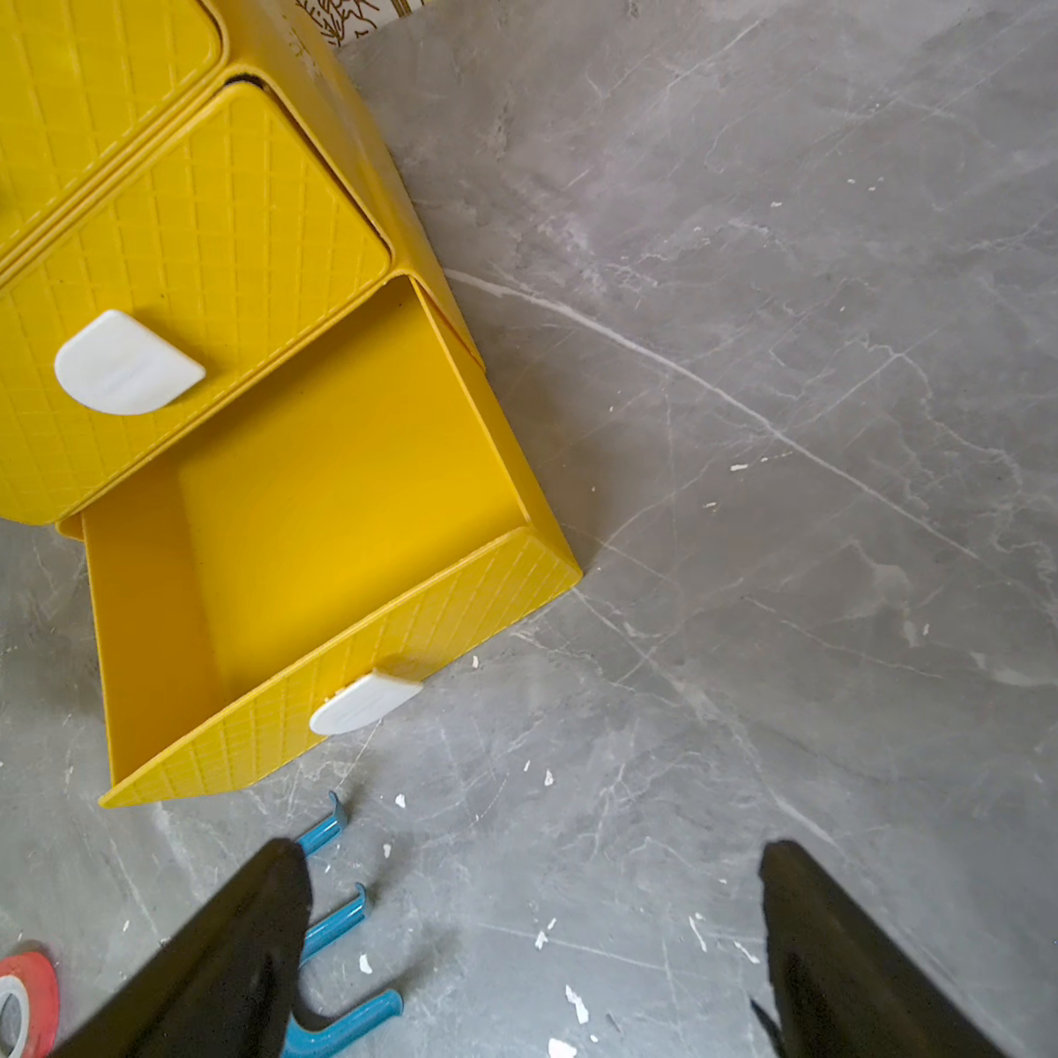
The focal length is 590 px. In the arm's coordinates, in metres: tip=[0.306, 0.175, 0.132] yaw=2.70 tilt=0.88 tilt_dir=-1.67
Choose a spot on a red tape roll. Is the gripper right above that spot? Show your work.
Red tape roll: at (23, 979)
Going straight down, the gripper lands at: (661, 818)
Offset right in the picture ≈ -0.303 m
Offset up in the picture ≈ -0.073 m
Picture right, in the arm's axes = (cos(yaw), sin(yaw)) = (cos(2.70), sin(2.70)) = (-0.904, 0.427)
Picture up, in the arm's axes = (-sin(yaw), cos(yaw)) = (-0.427, -0.904)
Move = offset right · picture right + offset up · picture up = -0.303 · (-0.904, 0.427) + (-0.073) · (-0.427, -0.904) = (0.305, -0.063) m
Target = tip + move = (0.306, 0.175) + (0.305, -0.063) = (0.611, 0.112) m
Distance to move = √(0.305² + (-0.063)²) = 0.311 m
Lined up (within 0.02 m)? 0.311 ≥ 0.02, so no
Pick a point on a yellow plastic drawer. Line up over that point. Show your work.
Yellow plastic drawer: at (229, 248)
Going straight down, the gripper lands at: (661, 818)
Offset right in the picture ≈ -0.105 m
Offset up in the picture ≈ 0.161 m
Picture right, in the arm's axes = (cos(yaw), sin(yaw)) = (cos(2.70), sin(2.70)) = (-0.904, 0.427)
Picture up, in the arm's axes = (-sin(yaw), cos(yaw)) = (-0.427, -0.904)
Move = offset right · picture right + offset up · picture up = -0.105 · (-0.904, 0.427) + 0.161 · (-0.427, -0.904) = (0.026, -0.190) m
Target = tip + move = (0.306, 0.175) + (0.026, -0.190) = (0.332, -0.015) m
Distance to move = √(0.026² + (-0.190)²) = 0.192 m
Already lined up (within 0.02 m)? 0.192 ≥ 0.02, so no
